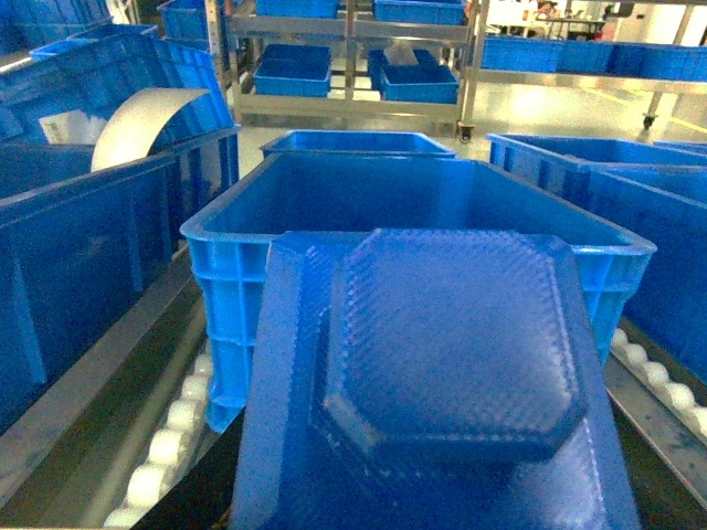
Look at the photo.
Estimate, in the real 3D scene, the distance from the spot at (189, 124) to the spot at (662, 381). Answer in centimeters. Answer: 74.8 cm or so.
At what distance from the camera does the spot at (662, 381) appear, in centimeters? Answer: About 45.5 cm from the camera.
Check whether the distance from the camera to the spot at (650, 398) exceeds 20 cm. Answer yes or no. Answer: yes
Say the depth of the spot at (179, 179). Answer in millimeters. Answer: 667 mm or so.
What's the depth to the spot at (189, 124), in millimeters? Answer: I'd say 735 mm.
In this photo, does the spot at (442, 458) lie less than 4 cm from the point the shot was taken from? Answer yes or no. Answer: no
